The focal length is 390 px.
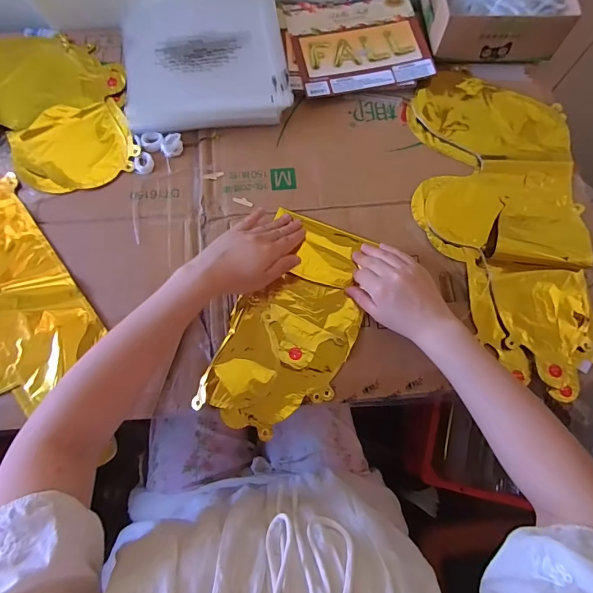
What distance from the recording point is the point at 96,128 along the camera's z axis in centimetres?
52.6

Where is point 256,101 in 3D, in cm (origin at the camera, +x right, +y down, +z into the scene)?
(-5.4, -26.5, 52.3)

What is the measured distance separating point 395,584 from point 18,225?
56.3 centimetres

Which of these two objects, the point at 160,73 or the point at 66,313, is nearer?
the point at 66,313

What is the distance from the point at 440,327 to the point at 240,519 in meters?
0.271

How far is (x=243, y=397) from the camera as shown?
0.439m

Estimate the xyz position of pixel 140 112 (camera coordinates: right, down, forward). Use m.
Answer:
(-0.213, -0.251, 0.526)

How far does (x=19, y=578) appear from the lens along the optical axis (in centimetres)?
22.5

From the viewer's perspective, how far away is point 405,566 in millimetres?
304

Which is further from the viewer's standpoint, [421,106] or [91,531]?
[421,106]

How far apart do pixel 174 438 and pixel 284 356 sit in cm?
23.6

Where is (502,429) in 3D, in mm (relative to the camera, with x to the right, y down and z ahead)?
(201, 130, 377)

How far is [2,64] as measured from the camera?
0.553 m

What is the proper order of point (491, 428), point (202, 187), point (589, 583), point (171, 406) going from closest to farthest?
point (589, 583) < point (491, 428) < point (171, 406) < point (202, 187)

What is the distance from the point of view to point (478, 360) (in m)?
0.401

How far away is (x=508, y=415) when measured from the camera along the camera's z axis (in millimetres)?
375

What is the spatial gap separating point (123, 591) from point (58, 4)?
0.736m

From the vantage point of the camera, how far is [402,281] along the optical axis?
419 millimetres

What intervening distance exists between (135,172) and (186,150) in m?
0.075

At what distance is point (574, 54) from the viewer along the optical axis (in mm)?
716

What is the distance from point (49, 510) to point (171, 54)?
0.568 m

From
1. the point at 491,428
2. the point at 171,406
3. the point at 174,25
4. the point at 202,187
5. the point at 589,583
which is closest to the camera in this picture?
the point at 589,583

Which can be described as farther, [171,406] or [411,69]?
[411,69]
